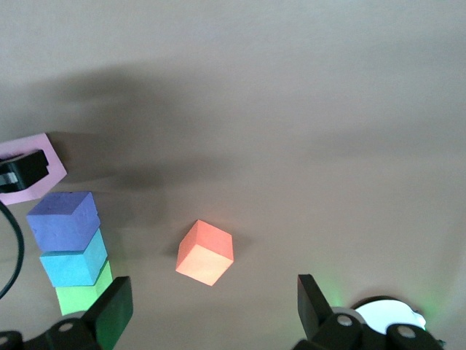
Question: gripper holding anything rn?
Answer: No, the gripper looks open and isn't holding anything.

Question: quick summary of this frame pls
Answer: Black gripper parts at the bottom edge, with purple-blue, light blue and green blocks lined up on the left, an orange block on its own near the middle, and a pink piece with a black device at the left edge, all against a plain grey surface.

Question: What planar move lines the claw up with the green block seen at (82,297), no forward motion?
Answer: That's 213 mm left and 149 mm down.

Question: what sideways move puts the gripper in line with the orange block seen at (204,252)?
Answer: It's 28 mm left.

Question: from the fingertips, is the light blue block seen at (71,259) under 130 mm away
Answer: no

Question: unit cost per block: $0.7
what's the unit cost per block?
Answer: $0.7 per block

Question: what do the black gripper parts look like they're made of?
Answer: They look like hard black plastic or dark-coated metal.

